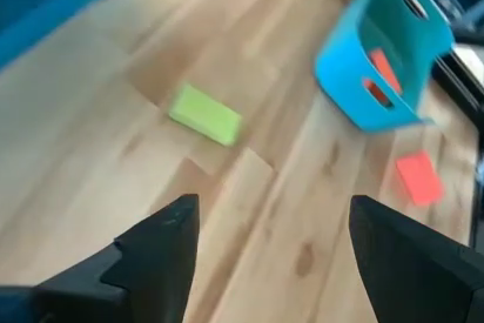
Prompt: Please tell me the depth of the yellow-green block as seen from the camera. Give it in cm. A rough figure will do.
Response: 33

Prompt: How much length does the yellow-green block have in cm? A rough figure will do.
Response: 6

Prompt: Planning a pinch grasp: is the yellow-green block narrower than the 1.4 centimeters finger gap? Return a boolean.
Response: False

